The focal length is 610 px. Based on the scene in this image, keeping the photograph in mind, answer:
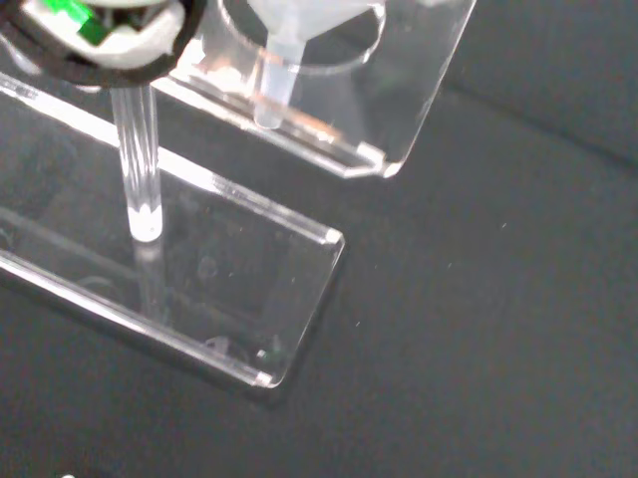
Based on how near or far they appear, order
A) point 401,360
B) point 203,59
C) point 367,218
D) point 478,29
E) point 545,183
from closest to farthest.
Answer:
point 203,59, point 401,360, point 367,218, point 545,183, point 478,29

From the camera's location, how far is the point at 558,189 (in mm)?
419

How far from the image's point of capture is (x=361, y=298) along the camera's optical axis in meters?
0.347

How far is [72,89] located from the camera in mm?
367

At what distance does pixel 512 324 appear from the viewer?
0.363 metres

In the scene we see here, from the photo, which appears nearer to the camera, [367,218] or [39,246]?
[39,246]

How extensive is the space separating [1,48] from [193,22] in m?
0.267

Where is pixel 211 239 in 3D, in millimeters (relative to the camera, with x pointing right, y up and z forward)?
(-62, 0, 341)

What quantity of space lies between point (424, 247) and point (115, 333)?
0.183m

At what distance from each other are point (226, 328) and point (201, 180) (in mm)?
92

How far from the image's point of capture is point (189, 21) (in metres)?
0.161

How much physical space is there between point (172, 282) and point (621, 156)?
0.332m

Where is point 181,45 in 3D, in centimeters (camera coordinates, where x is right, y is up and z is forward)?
(-3.7, 5.1, 16.0)

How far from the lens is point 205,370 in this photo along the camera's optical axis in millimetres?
308

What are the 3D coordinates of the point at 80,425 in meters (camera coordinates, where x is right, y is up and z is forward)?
(-0.112, -0.086, 0.284)

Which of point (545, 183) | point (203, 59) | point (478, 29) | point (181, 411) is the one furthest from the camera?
point (478, 29)

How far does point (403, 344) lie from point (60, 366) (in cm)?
17.7

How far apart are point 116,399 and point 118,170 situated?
12.9 cm

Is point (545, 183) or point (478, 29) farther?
point (478, 29)

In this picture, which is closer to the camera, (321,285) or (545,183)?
(321,285)

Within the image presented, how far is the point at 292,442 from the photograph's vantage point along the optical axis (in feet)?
0.993

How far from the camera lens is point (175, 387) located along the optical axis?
0.989ft

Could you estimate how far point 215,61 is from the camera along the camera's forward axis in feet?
0.549
